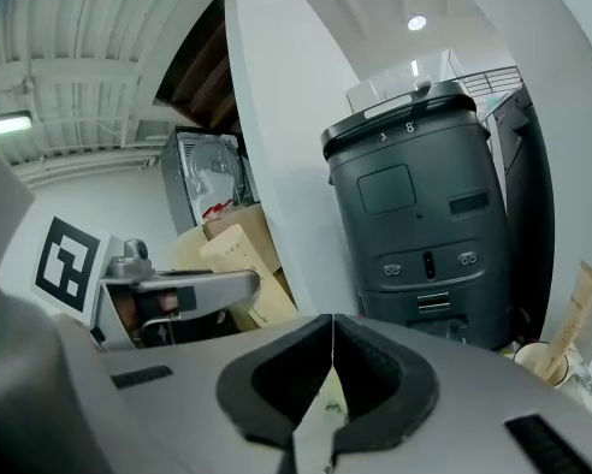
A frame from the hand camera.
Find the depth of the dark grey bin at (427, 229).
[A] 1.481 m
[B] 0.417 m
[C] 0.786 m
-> [B]
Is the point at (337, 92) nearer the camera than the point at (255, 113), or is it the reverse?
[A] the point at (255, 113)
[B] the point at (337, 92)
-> [A]
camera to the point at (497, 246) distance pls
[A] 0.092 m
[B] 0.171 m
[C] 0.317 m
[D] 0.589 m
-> [C]
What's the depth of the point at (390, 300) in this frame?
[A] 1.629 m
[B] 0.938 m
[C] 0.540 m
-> [C]
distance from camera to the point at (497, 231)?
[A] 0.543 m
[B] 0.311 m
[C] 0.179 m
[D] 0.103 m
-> [B]
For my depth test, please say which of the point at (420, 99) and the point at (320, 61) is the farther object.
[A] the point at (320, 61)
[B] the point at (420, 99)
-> [A]
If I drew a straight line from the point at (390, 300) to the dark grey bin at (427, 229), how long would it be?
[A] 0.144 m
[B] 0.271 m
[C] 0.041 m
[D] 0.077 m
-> [B]
